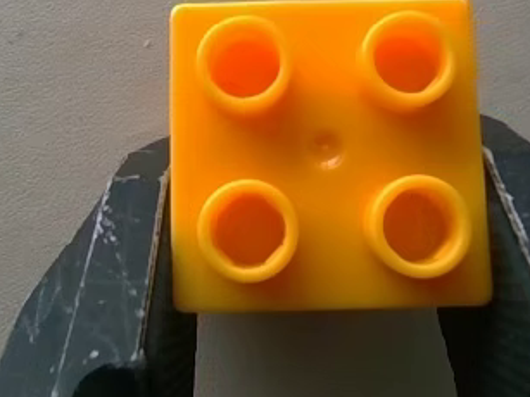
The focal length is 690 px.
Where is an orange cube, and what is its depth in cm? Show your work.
Position in the image: (327, 154)
Edge pixels: (171, 158), (480, 151)
Apparent size = sqrt((480 - 171)**2 + (158 - 151)**2) = 309 px
True size ~ 3.4 cm
Depth = focal length * true size / apparent size = 690 * 3.4 / 309 = 7.6 cm
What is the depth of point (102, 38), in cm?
11.0
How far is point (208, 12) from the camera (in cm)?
7.9
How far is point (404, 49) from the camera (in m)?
0.078
